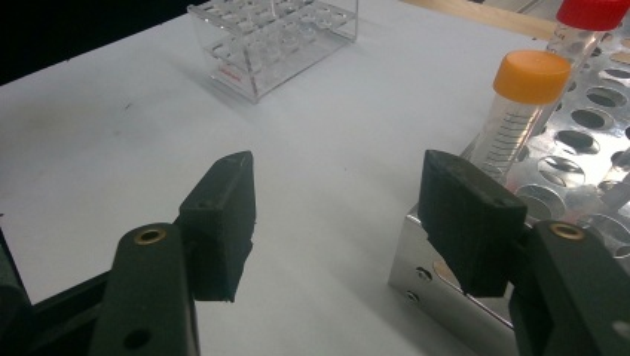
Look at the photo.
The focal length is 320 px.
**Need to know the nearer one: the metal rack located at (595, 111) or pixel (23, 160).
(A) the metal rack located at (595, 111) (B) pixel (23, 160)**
A

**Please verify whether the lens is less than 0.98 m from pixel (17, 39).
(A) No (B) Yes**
B

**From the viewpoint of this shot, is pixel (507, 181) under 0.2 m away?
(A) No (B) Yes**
B

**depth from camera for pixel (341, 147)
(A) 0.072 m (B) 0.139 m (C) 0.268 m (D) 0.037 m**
C

